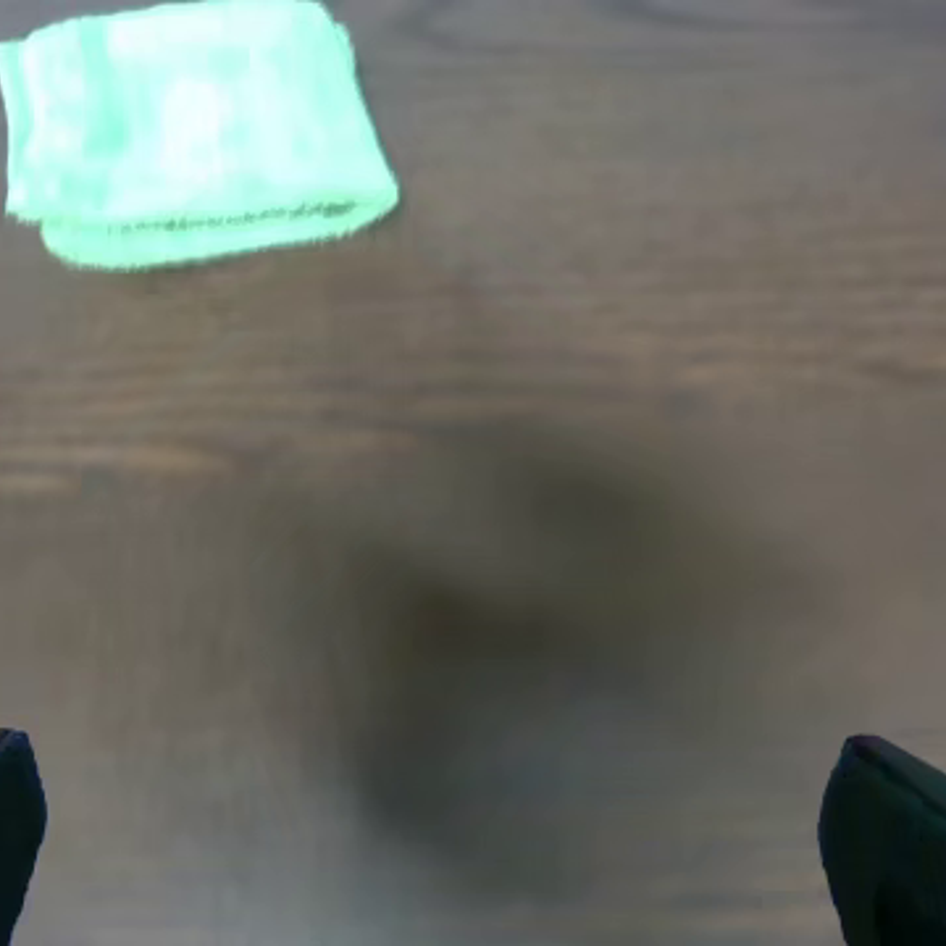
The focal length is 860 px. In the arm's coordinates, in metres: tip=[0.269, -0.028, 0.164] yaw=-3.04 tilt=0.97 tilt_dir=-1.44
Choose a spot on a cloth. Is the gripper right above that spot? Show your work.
Cloth: pixel (193, 135)
Spot straight below the gripper: (444, 887)
Error right in the image ≈ -0.105 m
Error up in the image ≈ 0.284 m
Image right, in the arm's axes = (cos(yaw), sin(yaw)) = (cos(-3.04), sin(-3.04)) = (-0.995, -0.101)
Image up, in the arm's axes = (-sin(yaw), cos(yaw)) = (0.101, -0.995)
Move = error right · image right + error up · image up = -0.105 · (-0.995, -0.101) + 0.284 · (0.101, -0.995) = (0.133, -0.272) m
Goal = tip + move = (0.269, -0.028) + (0.133, -0.272) = (0.402, -0.300) m
Length of the move = √(0.133² + (-0.272)²) = 0.303 m
Lined up (within 0.02 m)? 0.303 ≥ 0.02, so no
